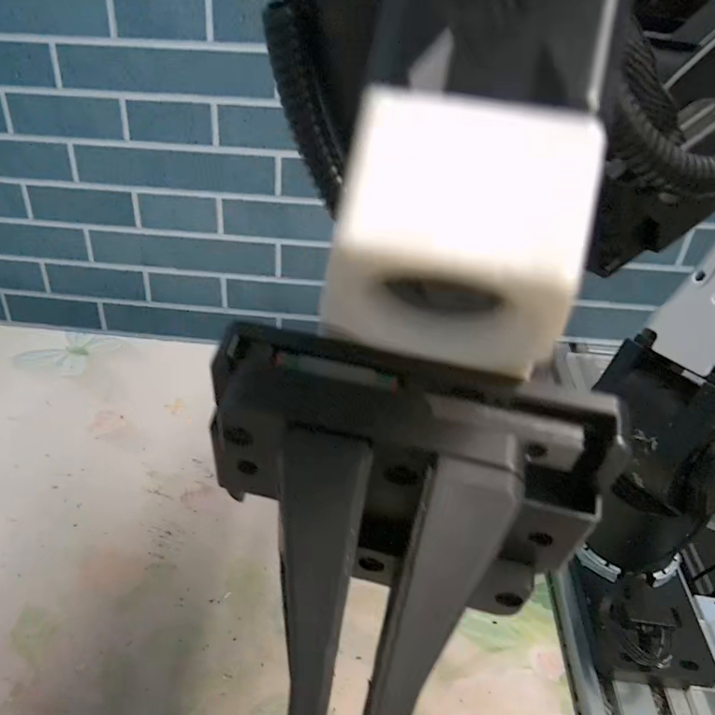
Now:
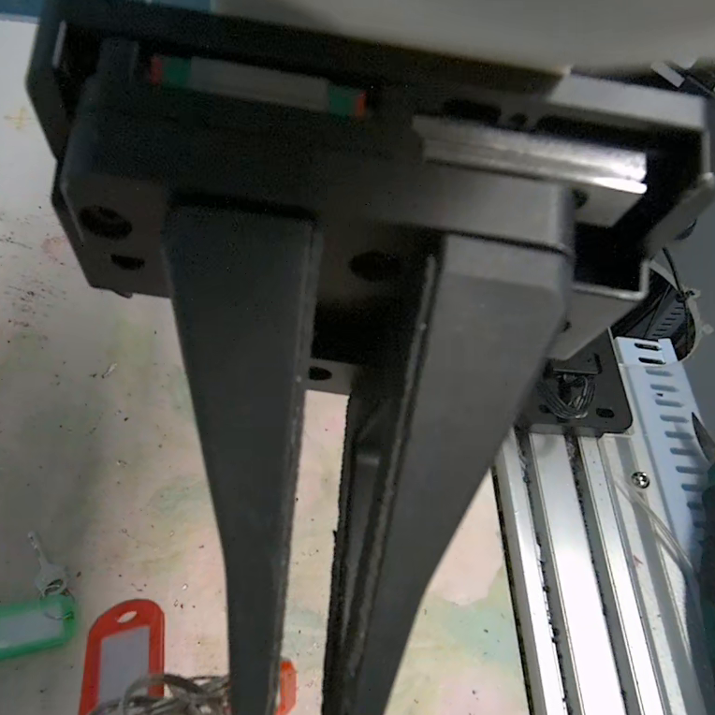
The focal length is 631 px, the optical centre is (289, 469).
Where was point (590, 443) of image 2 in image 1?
[677, 694]
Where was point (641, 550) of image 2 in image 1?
out of view
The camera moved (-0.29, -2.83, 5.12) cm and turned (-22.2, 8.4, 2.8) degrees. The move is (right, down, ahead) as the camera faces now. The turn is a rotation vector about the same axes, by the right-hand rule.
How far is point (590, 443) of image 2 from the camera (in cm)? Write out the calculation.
Match in image 1: (677, 694)
Lens distortion: small, but non-square pixels can throw off triangulation
Depth: about 37.5 cm
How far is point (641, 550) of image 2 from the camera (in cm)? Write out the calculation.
Match in image 1: out of view, so can't triangulate
Depth: about 34.4 cm
